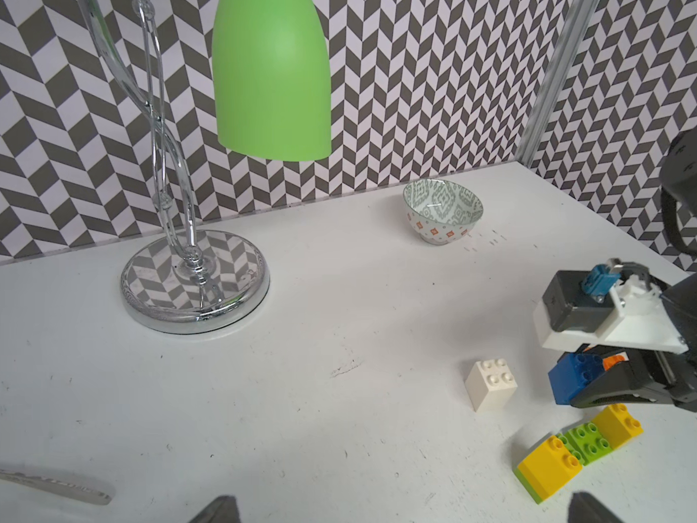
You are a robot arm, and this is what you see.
length estimate for the blue brick at <577, 369>	5 cm
